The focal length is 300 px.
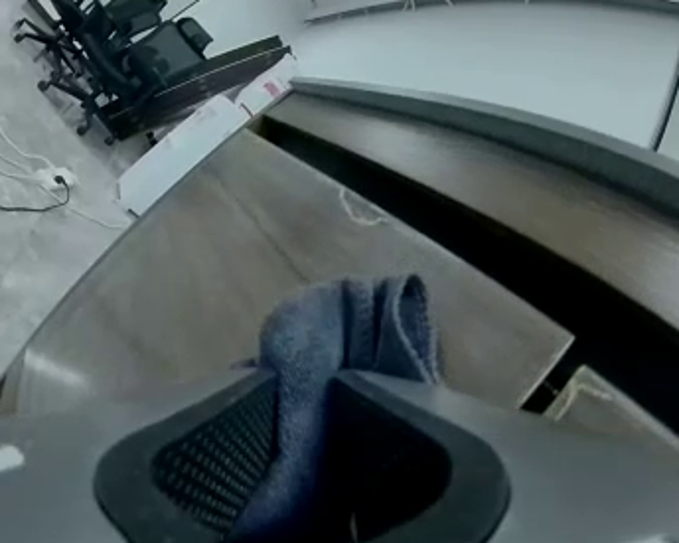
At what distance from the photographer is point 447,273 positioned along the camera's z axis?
0.418ft

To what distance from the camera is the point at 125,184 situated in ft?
4.390

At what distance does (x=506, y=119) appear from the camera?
0.137m

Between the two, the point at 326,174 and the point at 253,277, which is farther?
the point at 326,174

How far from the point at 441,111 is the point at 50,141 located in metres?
1.671

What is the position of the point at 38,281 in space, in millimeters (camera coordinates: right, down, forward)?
(-787, 59, 561)

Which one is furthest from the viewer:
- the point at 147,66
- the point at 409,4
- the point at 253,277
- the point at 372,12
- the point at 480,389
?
the point at 372,12

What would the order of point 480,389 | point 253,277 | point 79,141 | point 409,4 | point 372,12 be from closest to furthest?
point 480,389 < point 253,277 < point 79,141 < point 409,4 < point 372,12

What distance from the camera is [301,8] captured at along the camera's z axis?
285.8 centimetres

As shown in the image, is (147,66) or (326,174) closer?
(326,174)

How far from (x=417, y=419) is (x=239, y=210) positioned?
198 mm

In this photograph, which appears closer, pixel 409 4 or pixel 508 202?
pixel 508 202

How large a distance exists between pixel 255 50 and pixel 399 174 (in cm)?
271.3

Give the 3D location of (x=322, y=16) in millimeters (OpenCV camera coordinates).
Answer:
(-141, -3091, 2803)

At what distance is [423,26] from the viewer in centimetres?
156.4

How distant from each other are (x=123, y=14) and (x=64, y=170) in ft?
5.978

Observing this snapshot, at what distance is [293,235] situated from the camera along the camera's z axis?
18.2 centimetres

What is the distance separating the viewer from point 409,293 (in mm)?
117

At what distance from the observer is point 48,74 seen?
1.163 m

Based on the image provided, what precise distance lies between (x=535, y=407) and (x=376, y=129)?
0.190 m

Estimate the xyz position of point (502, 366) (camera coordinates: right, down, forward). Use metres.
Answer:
(0.058, 0.035, 0.100)

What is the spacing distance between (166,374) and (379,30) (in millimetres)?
2579

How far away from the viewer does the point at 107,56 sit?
1130 millimetres
